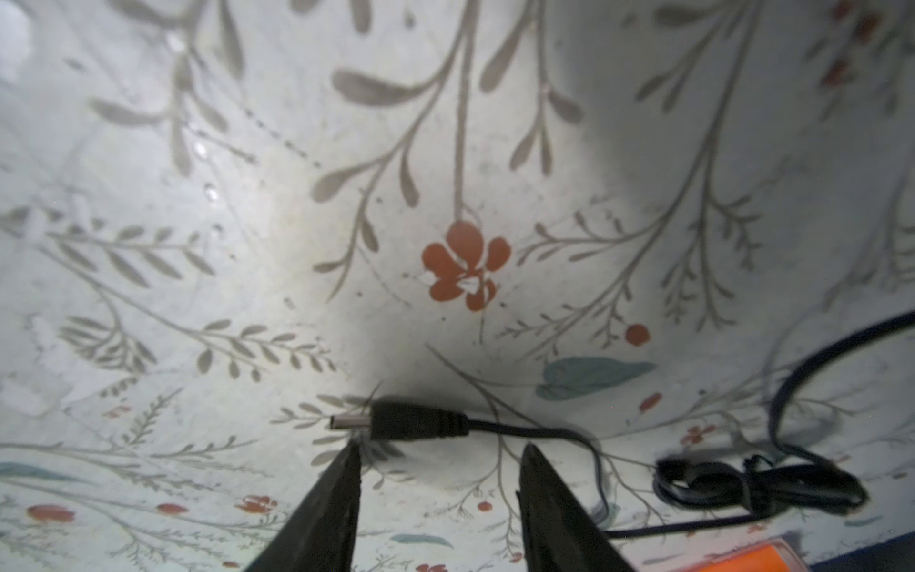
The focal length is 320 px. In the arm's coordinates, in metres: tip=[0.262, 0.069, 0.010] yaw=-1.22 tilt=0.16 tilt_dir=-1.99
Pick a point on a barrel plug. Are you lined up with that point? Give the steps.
Barrel plug: at (396, 423)
Spot straight below the gripper: (436, 447)
Error right in the picture ~ -0.011 m
Error up in the picture ~ 0.018 m
Picture right, in the arm's axes = (cos(yaw), sin(yaw)) = (cos(-1.22), sin(-1.22)) = (0.344, -0.939)
Picture up, in the arm's axes = (-sin(yaw), cos(yaw)) = (0.939, 0.344)
Move = error right * picture right + error up * picture up = -0.011 * (0.344, -0.939) + 0.018 * (0.939, 0.344) = (0.013, 0.017) m
New position = tip + move = (0.262, 0.069) + (0.013, 0.017) = (0.275, 0.086) m
Distance to move = sqrt(0.013**2 + 0.017**2) = 0.021 m
Lined up (within 0.02 m)? 0.021 >= 0.02, so no
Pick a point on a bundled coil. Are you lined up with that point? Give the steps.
Bundled coil: at (802, 487)
Spot straight below the gripper: (436, 447)
Error right in the picture ~ 0.121 m
Error up in the picture ~ -0.020 m
Picture right, in the arm's axes = (cos(yaw), sin(yaw)) = (cos(-1.22), sin(-1.22)) = (0.344, -0.939)
Picture up, in the arm's axes = (-sin(yaw), cos(yaw)) = (0.939, 0.344)
Move = error right * picture right + error up * picture up = 0.121 * (0.344, -0.939) + (-0.020) * (0.939, 0.344) = (0.023, -0.120) m
New position = tip + move = (0.262, 0.069) + (0.023, -0.120) = (0.285, -0.051) m
Distance to move = sqrt(0.023**2 + (-0.120)**2) = 0.122 m
Lined up (within 0.02 m)? 0.122 >= 0.02, so no
